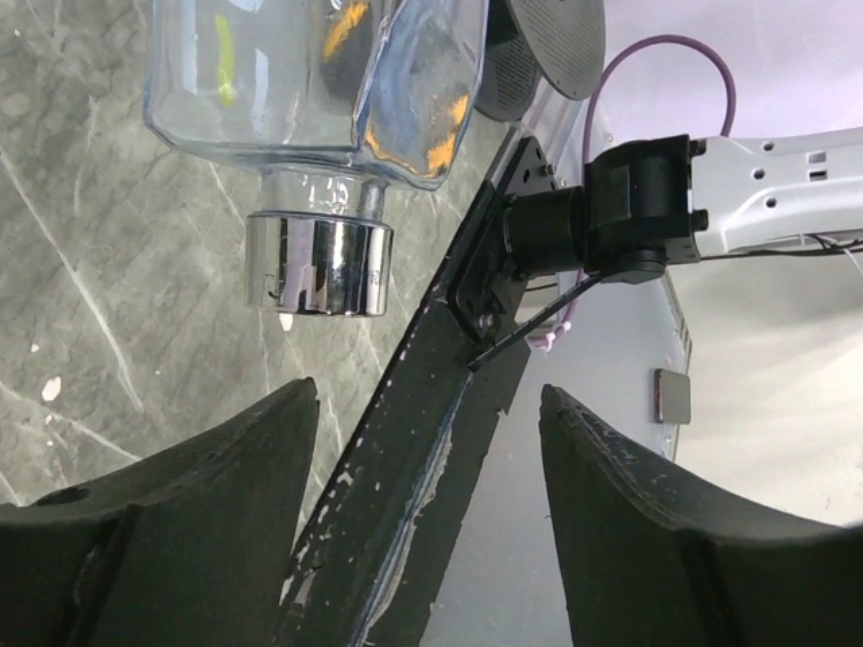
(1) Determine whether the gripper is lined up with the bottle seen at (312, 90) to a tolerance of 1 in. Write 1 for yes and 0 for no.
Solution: 0
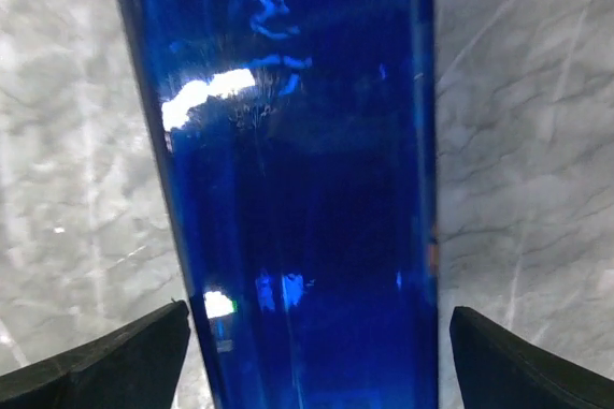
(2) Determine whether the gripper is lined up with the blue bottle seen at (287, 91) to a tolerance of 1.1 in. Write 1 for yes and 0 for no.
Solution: 0
